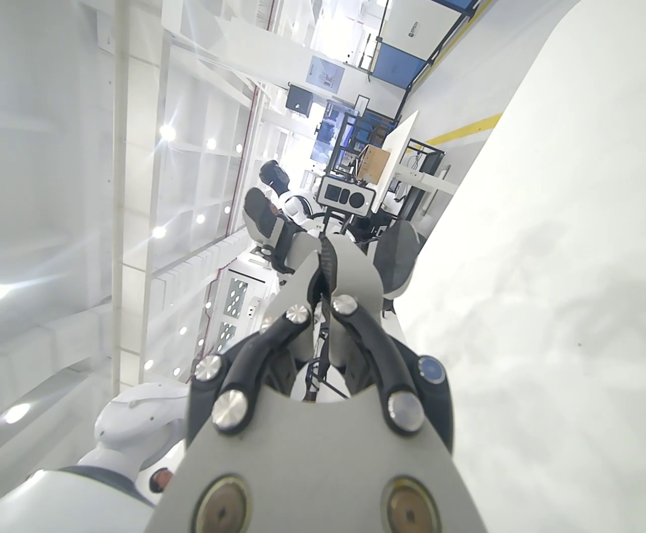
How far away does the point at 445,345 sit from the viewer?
34.1 cm

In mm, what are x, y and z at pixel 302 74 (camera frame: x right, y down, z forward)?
(-378, -2723, 3398)

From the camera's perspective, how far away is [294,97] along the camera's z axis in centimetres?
436.2

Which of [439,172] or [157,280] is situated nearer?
[439,172]

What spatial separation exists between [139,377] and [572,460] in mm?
5573

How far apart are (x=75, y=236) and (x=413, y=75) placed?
5643mm

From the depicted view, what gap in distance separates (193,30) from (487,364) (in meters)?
4.58

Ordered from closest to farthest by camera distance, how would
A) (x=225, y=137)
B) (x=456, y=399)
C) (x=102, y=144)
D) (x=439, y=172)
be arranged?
(x=456, y=399) < (x=439, y=172) < (x=102, y=144) < (x=225, y=137)

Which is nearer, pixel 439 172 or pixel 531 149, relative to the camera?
pixel 531 149

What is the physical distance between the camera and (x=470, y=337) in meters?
0.30

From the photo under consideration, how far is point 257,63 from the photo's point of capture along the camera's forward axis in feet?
10.81

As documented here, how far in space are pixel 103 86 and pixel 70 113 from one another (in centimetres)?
54.7

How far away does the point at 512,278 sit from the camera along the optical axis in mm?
275

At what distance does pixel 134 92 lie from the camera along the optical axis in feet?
9.22

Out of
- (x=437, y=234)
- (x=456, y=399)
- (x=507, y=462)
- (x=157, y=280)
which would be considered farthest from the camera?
(x=157, y=280)

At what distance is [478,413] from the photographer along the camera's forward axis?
0.835 ft

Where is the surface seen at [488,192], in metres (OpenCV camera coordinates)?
(0.261, -0.102, 0.369)

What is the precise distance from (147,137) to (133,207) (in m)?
0.99

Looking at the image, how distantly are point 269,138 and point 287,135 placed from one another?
0.43m

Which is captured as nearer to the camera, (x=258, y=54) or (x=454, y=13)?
(x=454, y=13)

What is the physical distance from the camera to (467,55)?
228.4 centimetres

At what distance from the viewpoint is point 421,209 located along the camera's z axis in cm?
222.7

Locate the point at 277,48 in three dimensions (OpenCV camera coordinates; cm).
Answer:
(-71.9, -297.4, 323.6)
